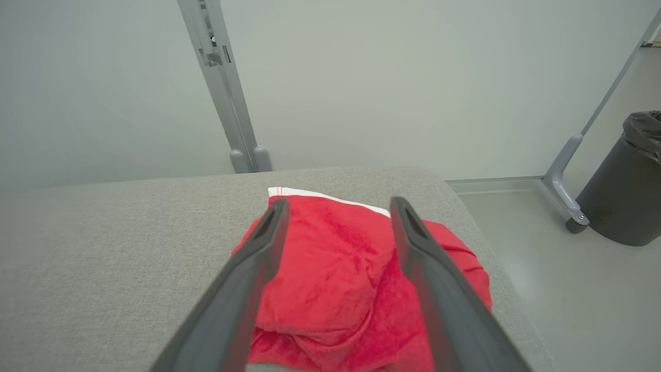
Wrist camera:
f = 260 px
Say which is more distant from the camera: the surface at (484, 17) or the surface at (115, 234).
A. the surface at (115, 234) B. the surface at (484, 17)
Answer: B. the surface at (484, 17)
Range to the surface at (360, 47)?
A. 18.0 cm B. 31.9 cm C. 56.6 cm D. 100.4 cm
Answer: C. 56.6 cm
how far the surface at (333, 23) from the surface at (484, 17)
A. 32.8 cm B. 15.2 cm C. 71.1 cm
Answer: A. 32.8 cm
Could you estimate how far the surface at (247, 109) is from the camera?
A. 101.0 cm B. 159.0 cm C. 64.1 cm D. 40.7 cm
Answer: C. 64.1 cm
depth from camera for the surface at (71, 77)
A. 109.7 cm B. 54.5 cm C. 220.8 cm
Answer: B. 54.5 cm
